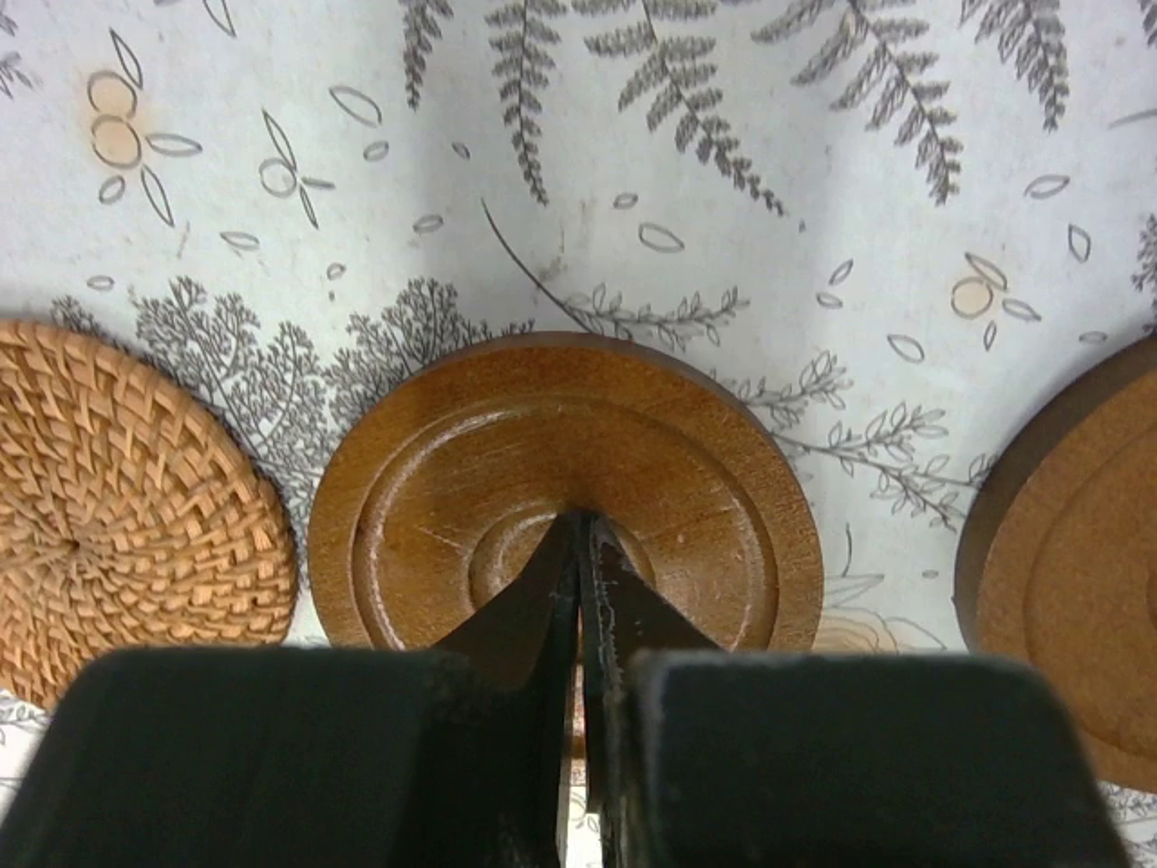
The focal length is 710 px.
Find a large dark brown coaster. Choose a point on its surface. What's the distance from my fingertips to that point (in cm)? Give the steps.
Where the fingertips would meet: at (581, 530), depth ~ 14.9 cm
Large dark brown coaster: at (443, 489), depth ~ 14.4 cm
Forward = object depth - fingertip depth = 14.4 - 14.9 = -0.5 cm
Right of the fingertips ~ -2.8 cm
Down from the fingertips ~ -0.9 cm
Straight-line distance = sqrt(forward**2 + right**2 + down**2) = sqrt((-0.5)**2 + (-2.8)**2 + (-0.9)**2) = 3.0 cm
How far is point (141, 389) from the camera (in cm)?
14.6
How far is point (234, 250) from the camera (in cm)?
13.8
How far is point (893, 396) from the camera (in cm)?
13.8
